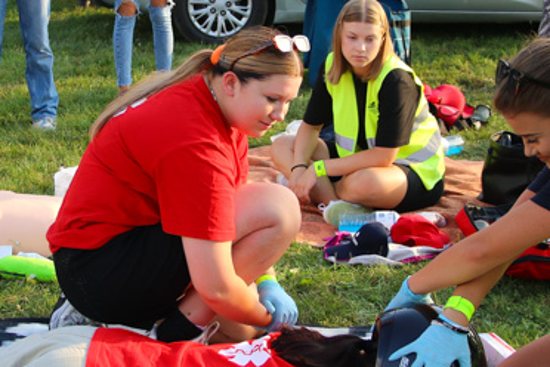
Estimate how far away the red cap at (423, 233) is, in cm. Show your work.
Edge pixels: (390, 233), (449, 238)
Physical size ≈ 27.4 cm
Size in pixels = √((449 - 390)² + (238 - 233)²) = 59 px
Focal length ≈ 930 px
Distance from the camera = focal length · physical size / size in pixels = 930 · 27.4 / 59 = 431.9 cm
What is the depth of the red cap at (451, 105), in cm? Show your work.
Edge pixels: (425, 84), (450, 127)
Physical size ≈ 32.9 cm
Size in pixels = √((450 - 425)² + (127 - 84)²) = 50 px
Distance from the camera = focal length · physical size / size in pixels = 930 · 32.9 / 50 = 611.9 cm
